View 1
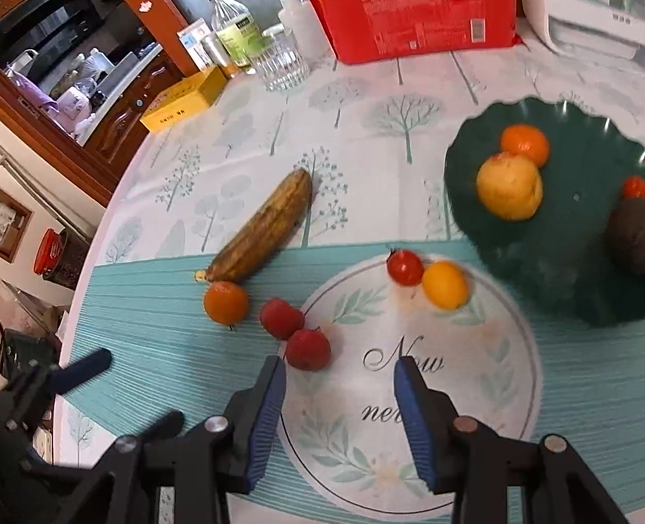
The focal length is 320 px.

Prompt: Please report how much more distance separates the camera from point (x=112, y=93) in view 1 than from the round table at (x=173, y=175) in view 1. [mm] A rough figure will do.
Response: around 670 millimeters

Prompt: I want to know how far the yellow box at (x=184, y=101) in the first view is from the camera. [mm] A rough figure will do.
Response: around 503 millimeters

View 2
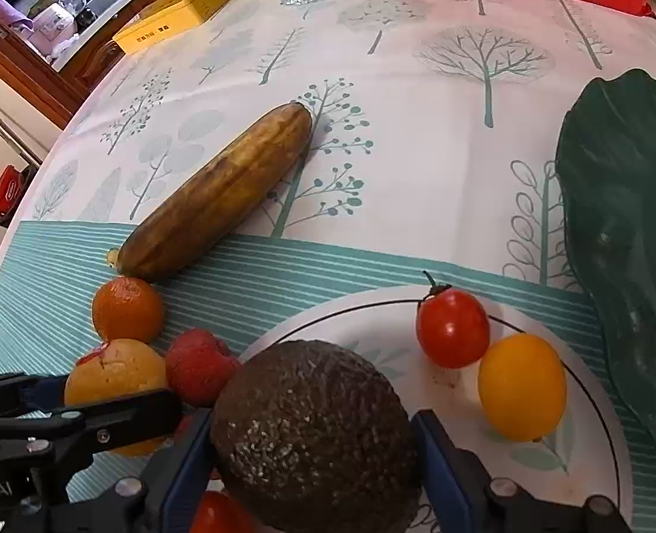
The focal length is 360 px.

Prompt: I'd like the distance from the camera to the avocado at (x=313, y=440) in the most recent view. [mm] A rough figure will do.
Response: around 90 millimeters

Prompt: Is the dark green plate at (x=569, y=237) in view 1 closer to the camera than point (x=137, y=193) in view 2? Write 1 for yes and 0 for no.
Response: 1

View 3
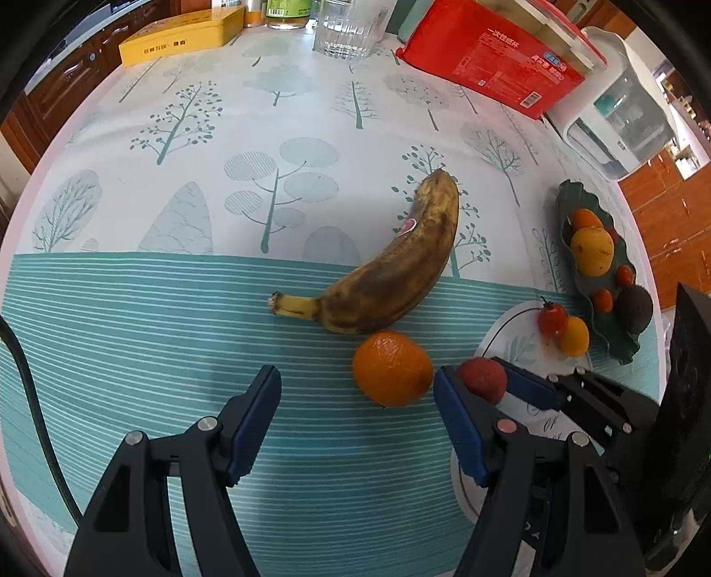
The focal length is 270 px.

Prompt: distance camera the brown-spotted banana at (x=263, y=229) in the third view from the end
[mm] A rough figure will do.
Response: around 275 millimeters

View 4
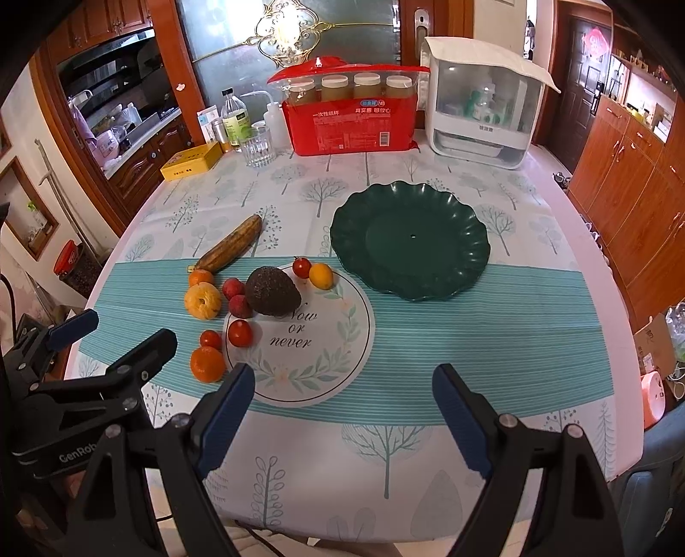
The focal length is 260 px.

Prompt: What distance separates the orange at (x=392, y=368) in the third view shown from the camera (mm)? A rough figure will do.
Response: around 119 millimeters

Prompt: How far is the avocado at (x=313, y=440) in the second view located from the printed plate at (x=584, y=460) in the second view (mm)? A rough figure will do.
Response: around 106 millimeters

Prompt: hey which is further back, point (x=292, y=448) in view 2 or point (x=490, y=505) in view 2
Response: point (x=292, y=448) in view 2

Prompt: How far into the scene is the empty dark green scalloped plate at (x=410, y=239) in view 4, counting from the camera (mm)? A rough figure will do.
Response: around 384 millimeters

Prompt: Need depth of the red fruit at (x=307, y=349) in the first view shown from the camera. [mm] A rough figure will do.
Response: around 213 millimeters

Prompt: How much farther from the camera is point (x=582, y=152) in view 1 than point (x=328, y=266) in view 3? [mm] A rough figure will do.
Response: 55 millimeters

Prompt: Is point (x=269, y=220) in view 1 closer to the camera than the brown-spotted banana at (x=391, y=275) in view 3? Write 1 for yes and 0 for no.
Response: 0

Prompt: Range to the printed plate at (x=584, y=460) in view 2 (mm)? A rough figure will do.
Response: around 96 millimeters

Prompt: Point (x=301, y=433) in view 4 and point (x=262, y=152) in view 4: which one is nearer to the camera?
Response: point (x=301, y=433) in view 4

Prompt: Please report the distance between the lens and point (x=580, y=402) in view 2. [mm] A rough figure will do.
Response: around 107 millimeters

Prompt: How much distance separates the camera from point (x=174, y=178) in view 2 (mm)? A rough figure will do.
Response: around 235 millimeters

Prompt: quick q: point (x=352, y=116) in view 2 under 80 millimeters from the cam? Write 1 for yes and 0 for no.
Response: 0

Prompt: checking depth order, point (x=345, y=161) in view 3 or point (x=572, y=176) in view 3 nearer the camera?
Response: point (x=345, y=161) in view 3

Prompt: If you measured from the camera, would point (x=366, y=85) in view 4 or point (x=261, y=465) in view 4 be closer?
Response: point (x=261, y=465) in view 4

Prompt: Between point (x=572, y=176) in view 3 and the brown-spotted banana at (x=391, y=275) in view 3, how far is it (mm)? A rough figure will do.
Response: around 425 millimeters

